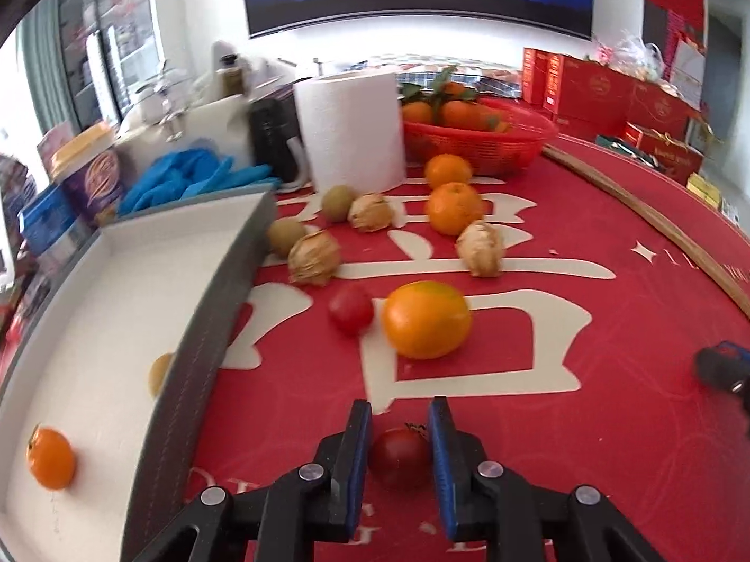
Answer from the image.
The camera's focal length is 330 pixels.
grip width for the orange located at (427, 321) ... 3.5 cm
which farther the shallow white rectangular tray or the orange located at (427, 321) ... The shallow white rectangular tray
